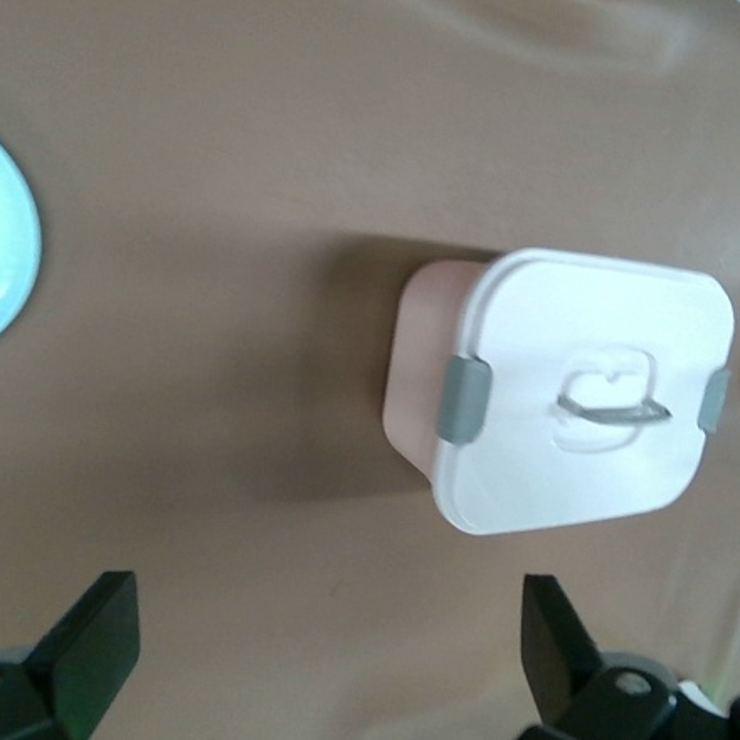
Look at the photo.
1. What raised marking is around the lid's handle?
A rounded, embossed outline
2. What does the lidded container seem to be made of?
It seems to be made of plastic.
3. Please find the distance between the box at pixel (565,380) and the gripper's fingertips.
Roughly 16 inches
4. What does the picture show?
A pale pink container with a white lid, gray clips and a gray handle sits on a brown surface, with black gripper fingers at the bottom and part of a light blue object at the left.
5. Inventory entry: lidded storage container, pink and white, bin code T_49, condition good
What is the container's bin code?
The bin code is T_49.
